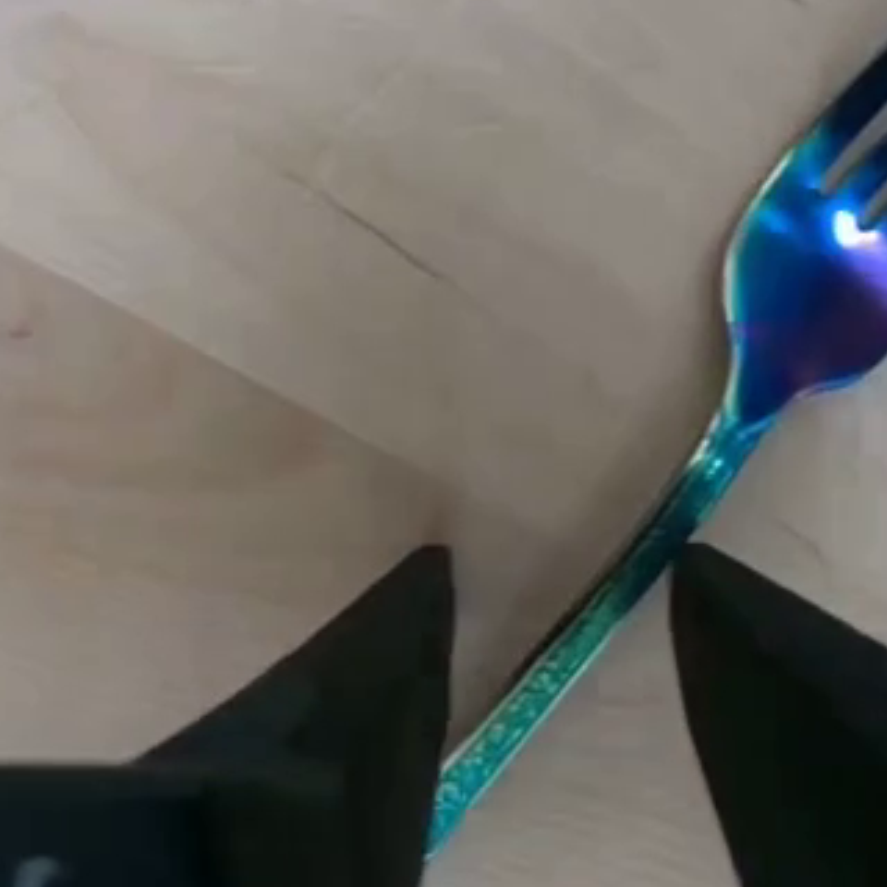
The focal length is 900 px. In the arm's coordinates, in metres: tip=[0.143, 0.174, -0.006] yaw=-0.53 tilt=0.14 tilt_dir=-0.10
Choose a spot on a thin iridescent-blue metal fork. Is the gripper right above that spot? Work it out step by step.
Thin iridescent-blue metal fork: pixel (796, 297)
Spot straight below the gripper: (538, 540)
Error right in the picture ≈ 0.030 m
Error up in the picture ≈ 0.032 m
Picture right, in the arm's axes = (cos(yaw), sin(yaw)) = (cos(-0.53), sin(-0.53)) = (0.863, -0.506)
Picture up, in the arm's axes = (-sin(yaw), cos(yaw)) = (0.506, 0.863)
Move = error right * picture right + error up * picture up = 0.030 * (0.863, -0.506) + 0.032 * (0.506, 0.863) = (0.042, 0.012) m
New position = tip + move = (0.143, 0.174) + (0.042, 0.012) = (0.185, 0.186) m
Length of the move = sqrt(0.042^2 + 0.012^2) = 0.044 m
Lined up (within 0.02 m)? 0.044 >= 0.02, so no
